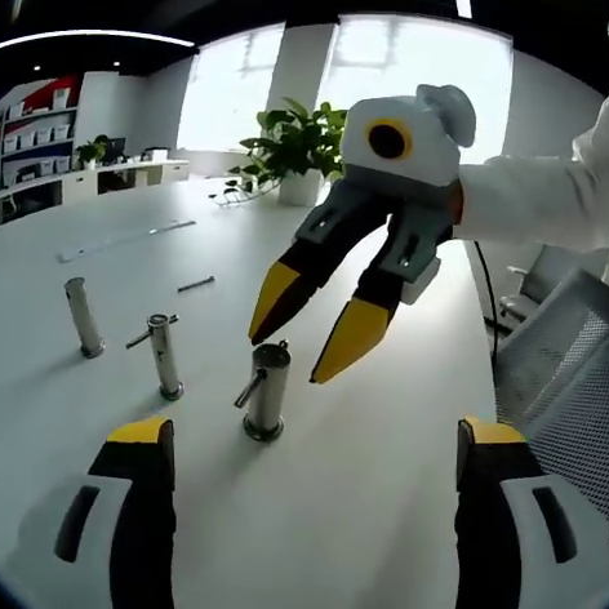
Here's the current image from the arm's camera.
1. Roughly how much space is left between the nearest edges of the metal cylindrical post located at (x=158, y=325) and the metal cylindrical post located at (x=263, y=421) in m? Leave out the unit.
0.05
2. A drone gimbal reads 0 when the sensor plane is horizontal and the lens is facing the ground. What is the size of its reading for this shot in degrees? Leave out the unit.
59
